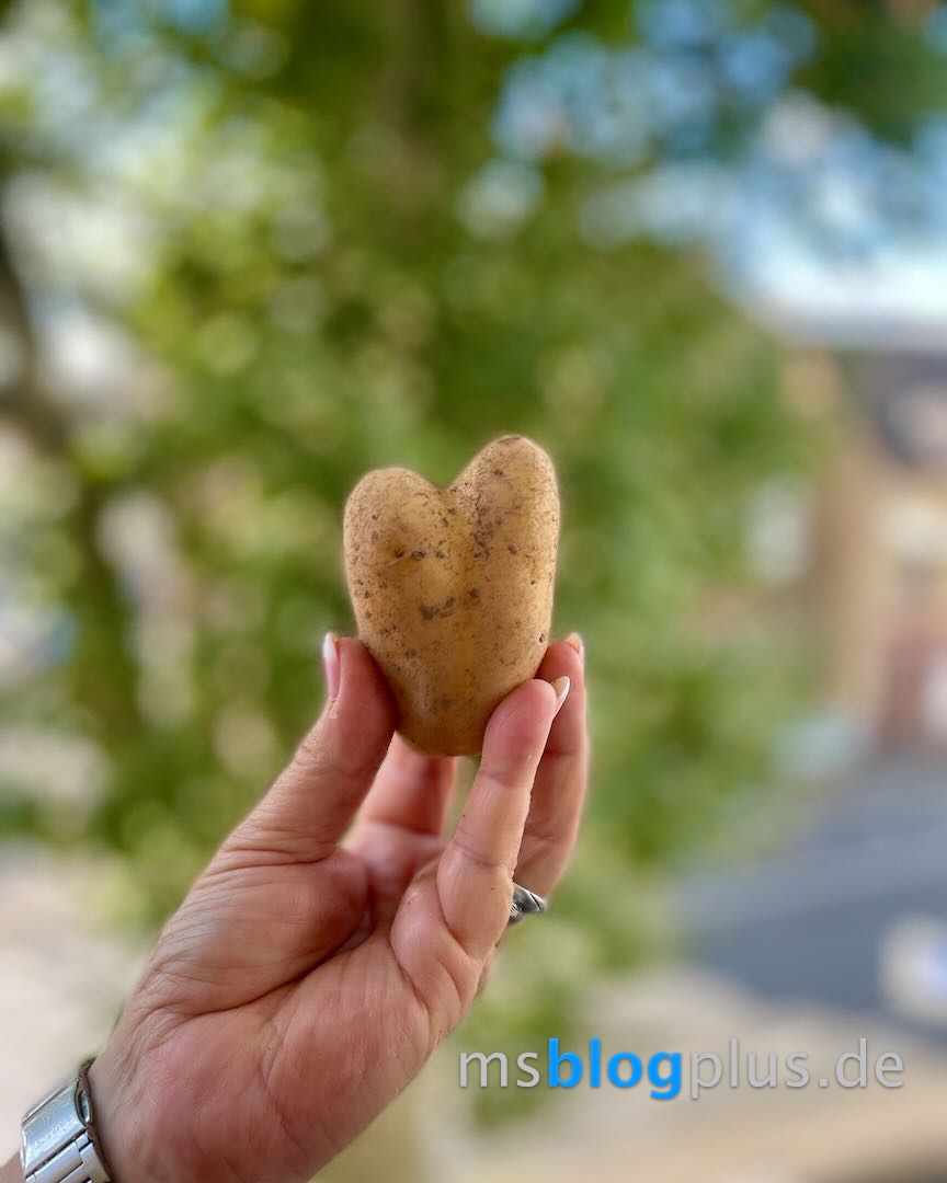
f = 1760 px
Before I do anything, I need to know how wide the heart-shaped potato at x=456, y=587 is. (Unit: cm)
4.4 cm.
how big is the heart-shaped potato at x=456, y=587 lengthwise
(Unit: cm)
6.7 cm.
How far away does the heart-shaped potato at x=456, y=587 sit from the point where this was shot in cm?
37.6 cm.
